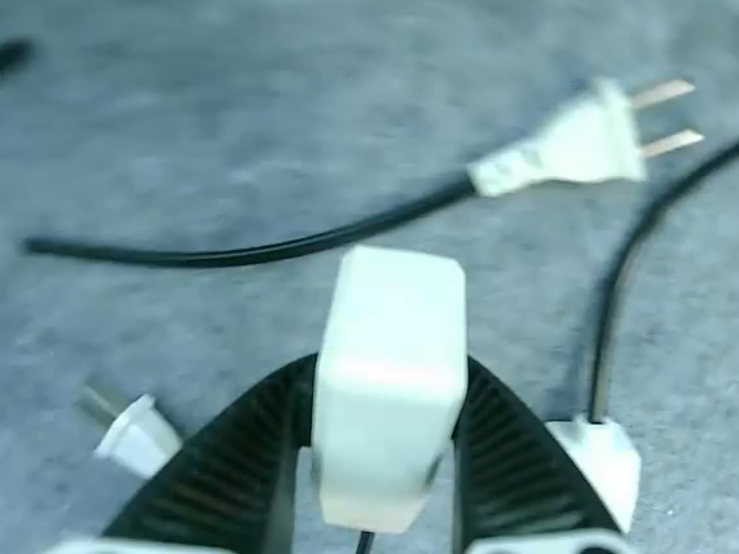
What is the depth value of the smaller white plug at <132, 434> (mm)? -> 187
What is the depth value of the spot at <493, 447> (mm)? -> 97
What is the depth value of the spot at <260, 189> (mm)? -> 153
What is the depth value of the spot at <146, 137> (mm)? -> 148
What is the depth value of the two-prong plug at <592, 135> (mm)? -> 135
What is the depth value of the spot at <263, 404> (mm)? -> 107
